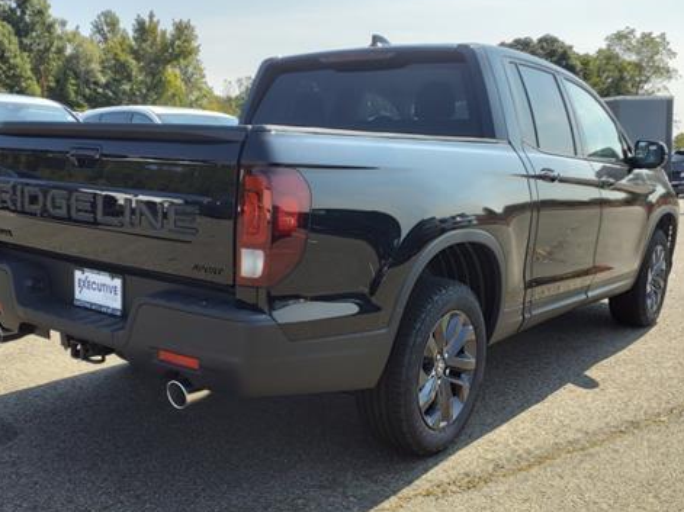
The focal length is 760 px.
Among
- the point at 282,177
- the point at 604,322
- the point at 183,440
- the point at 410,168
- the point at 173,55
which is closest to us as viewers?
the point at 282,177

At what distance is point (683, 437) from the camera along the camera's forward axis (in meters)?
3.74

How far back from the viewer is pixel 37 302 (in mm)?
3285

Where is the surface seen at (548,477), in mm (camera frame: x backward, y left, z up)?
(-3262, -877, -945)

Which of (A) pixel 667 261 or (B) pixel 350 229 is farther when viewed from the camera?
(A) pixel 667 261

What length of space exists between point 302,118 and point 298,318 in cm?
219

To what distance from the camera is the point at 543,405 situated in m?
4.15

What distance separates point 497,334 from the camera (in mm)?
3862

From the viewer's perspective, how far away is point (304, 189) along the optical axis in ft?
8.53

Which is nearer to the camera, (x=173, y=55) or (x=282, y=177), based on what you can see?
(x=282, y=177)

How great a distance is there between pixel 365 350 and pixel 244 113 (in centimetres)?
245

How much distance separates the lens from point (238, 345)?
8.27 ft

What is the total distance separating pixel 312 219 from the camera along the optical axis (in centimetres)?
263

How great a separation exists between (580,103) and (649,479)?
2580mm

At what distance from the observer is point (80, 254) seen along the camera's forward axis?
10.6 ft

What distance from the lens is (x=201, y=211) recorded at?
2679 mm

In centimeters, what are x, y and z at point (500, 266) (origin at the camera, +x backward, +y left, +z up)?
(-369, -76, -5)

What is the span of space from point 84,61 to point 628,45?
44.3 metres

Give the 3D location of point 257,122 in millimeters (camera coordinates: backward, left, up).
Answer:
(-4756, 527, 835)

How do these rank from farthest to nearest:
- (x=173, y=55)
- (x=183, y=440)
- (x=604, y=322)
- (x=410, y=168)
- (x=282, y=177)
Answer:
(x=173, y=55) → (x=604, y=322) → (x=183, y=440) → (x=410, y=168) → (x=282, y=177)

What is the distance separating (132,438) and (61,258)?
93 cm

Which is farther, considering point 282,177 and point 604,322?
point 604,322

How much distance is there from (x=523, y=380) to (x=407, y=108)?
176 cm
